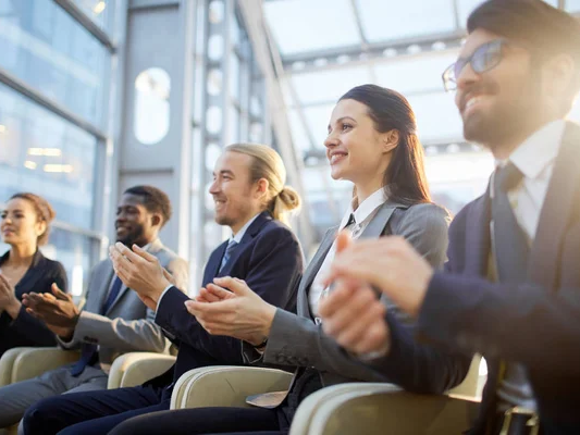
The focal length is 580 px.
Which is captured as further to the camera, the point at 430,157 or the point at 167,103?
the point at 430,157

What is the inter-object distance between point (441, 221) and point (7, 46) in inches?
150

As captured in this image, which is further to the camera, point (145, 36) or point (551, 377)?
point (145, 36)

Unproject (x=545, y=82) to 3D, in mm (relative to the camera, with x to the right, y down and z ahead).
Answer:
(482, -256, 1109)

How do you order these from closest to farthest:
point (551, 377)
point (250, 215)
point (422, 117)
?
point (551, 377) < point (250, 215) < point (422, 117)

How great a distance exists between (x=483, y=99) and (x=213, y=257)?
5.09 feet

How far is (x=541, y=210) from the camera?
3.25ft

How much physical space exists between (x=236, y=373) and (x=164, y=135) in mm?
4365

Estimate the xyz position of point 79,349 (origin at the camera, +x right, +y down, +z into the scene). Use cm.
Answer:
(-110, 69, 302)

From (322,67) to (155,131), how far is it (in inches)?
145

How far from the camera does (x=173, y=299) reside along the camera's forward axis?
189 centimetres

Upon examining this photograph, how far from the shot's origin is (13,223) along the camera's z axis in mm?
3313

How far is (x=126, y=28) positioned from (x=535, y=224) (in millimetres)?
5720

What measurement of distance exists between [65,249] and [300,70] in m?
5.15

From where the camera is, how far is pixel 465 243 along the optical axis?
4.01ft

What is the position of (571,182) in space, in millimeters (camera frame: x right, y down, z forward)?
(465, -58, 970)

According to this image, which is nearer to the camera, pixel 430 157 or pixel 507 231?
pixel 507 231

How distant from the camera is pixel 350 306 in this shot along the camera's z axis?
0.84 metres

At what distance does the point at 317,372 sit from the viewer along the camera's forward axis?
1581 mm

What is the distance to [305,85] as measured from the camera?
30.0 feet

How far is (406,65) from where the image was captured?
852cm

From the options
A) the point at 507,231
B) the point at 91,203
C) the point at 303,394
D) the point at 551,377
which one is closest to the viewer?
the point at 551,377

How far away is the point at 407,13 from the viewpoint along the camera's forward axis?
8072 millimetres
